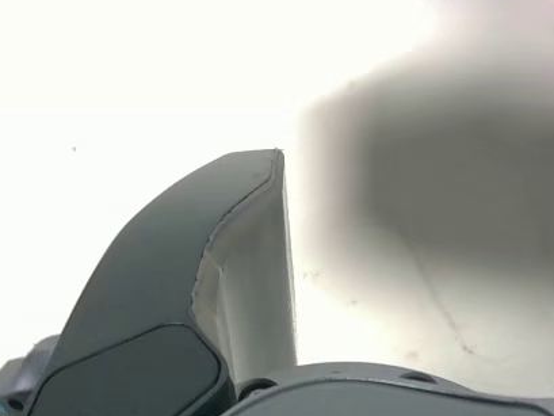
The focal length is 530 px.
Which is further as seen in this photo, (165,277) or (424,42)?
(424,42)

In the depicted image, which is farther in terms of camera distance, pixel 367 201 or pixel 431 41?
pixel 367 201

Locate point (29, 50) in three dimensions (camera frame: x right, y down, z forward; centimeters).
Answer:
(-10.2, -6.5, 21.6)

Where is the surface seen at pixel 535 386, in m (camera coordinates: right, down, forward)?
(0.122, 0.084, 0.247)

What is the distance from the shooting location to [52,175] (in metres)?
0.25

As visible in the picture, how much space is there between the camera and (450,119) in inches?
7.41

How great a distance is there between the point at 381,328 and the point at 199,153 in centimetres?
11.8

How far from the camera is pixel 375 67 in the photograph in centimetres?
18.4

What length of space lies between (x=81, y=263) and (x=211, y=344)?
0.749 feet

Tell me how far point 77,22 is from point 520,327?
224 millimetres

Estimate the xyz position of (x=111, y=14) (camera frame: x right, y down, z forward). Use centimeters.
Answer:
(-6.2, -7.3, 19.8)

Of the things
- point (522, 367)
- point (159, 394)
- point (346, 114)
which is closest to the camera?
point (159, 394)

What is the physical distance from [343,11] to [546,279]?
0.442ft

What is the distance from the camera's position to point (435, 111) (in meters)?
0.19

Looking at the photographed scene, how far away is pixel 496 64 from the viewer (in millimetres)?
174

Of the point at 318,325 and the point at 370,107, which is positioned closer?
the point at 370,107

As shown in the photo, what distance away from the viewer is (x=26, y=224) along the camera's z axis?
0.897 feet

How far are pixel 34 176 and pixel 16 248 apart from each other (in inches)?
2.17

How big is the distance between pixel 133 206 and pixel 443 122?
5.64 inches

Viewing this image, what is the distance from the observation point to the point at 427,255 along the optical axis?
0.22m

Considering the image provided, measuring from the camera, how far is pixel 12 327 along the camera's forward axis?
0.33 m

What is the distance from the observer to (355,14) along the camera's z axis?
177mm

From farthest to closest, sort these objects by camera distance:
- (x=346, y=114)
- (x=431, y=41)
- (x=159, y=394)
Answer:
1. (x=346, y=114)
2. (x=431, y=41)
3. (x=159, y=394)
